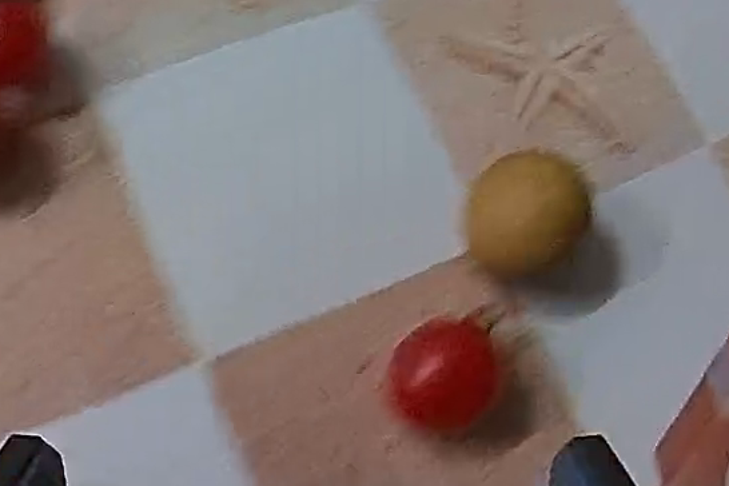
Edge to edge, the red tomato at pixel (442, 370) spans 21 mm.
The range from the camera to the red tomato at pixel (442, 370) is 144 mm.
